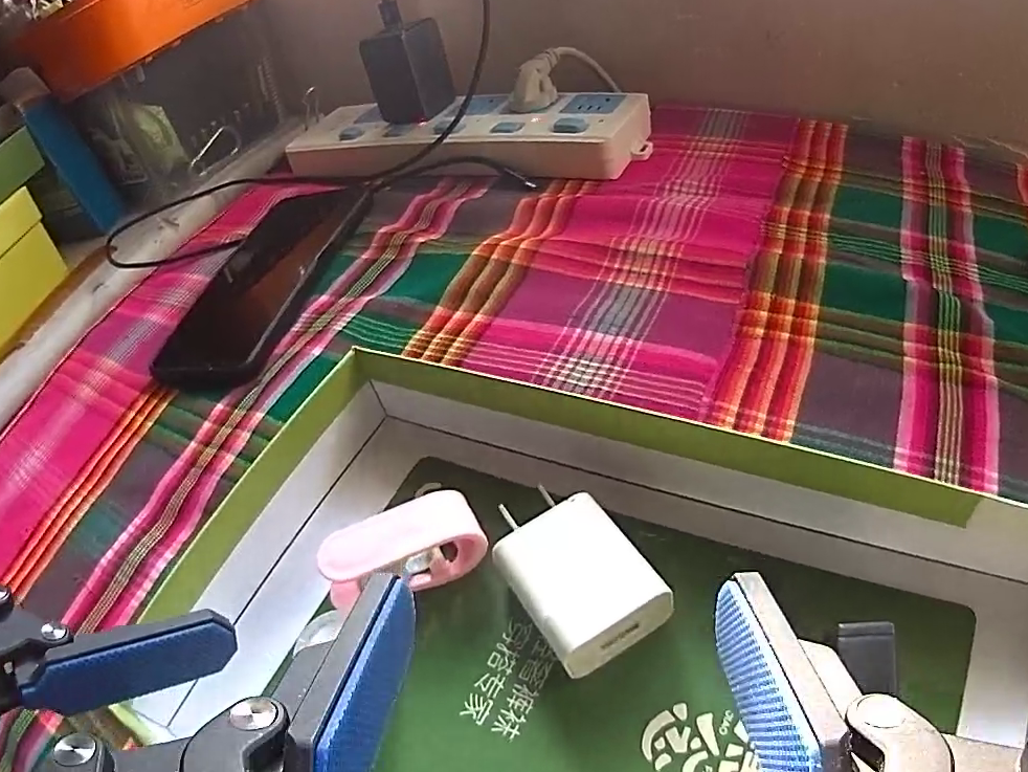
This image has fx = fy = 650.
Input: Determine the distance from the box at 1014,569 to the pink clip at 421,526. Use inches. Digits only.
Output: 6.7
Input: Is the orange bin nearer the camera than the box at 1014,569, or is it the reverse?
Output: box
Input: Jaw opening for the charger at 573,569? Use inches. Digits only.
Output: 1.2
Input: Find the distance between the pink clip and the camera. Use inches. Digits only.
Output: 6.9
